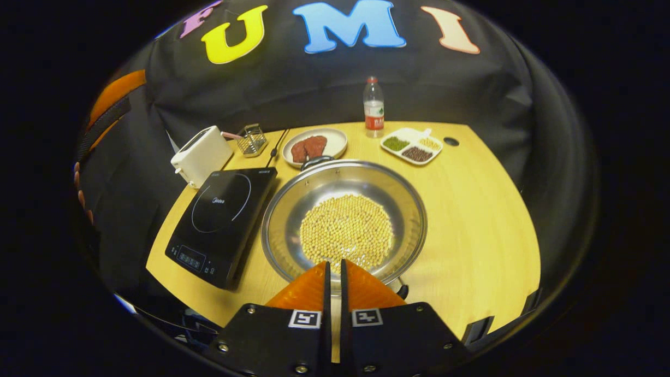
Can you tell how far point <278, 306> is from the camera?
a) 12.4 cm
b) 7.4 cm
b)
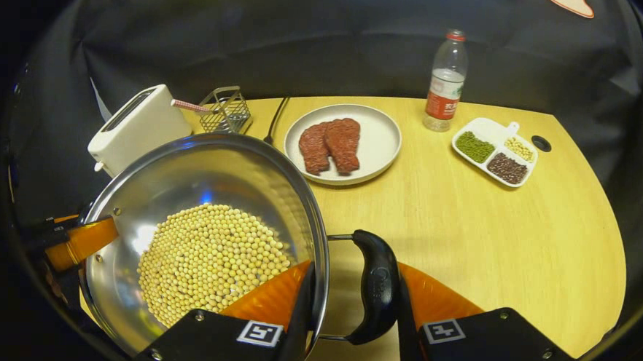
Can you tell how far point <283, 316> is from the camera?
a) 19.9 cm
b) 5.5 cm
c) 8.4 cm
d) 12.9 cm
c)
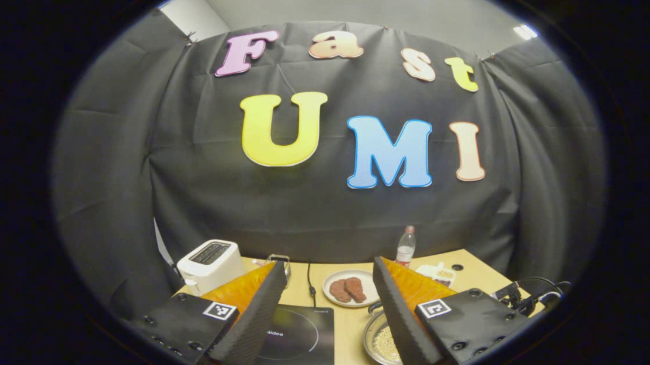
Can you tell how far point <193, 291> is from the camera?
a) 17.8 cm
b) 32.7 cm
b)
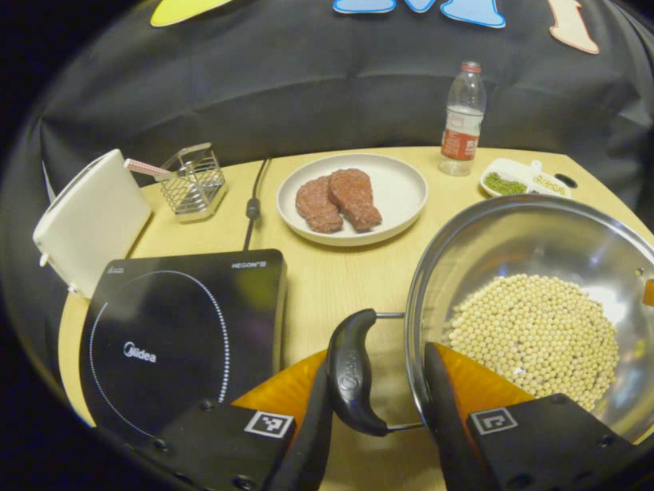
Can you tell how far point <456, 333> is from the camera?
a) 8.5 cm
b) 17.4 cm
b)
